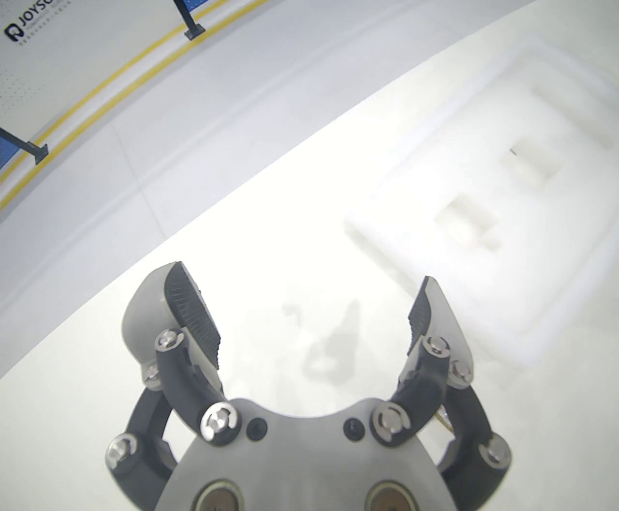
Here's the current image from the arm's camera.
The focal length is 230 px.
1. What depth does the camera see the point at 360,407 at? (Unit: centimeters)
Looks like 6.3 cm.
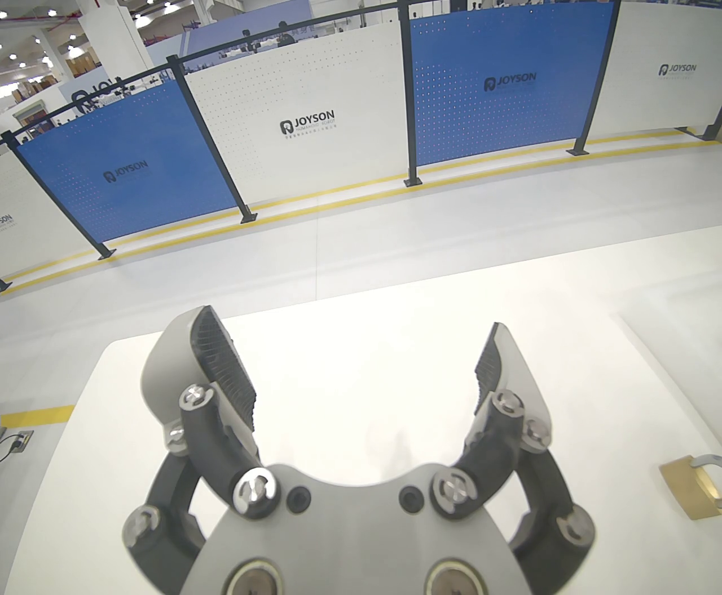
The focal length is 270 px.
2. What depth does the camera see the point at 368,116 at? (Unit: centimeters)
Looks like 182.0 cm.
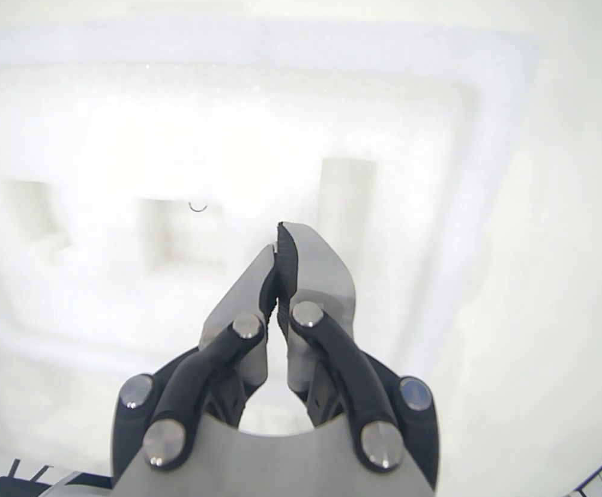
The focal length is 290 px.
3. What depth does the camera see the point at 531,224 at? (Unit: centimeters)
Looks like 21.3 cm.
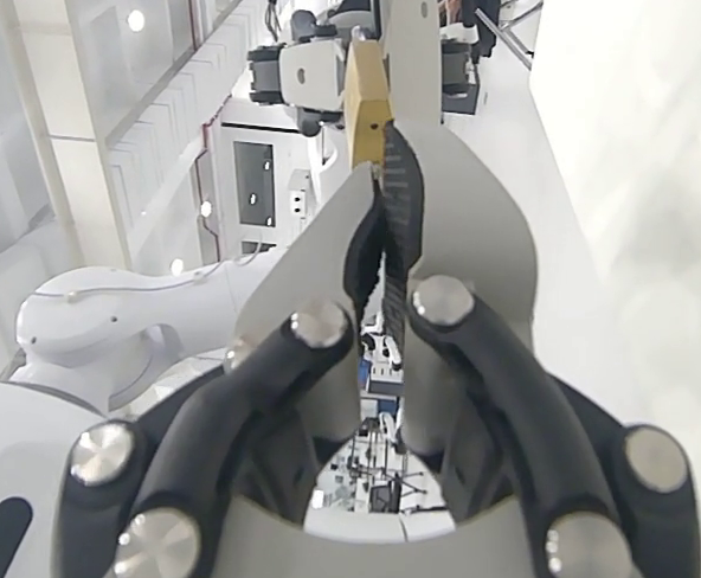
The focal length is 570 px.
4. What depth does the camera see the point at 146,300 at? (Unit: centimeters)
Looks like 59.1 cm.
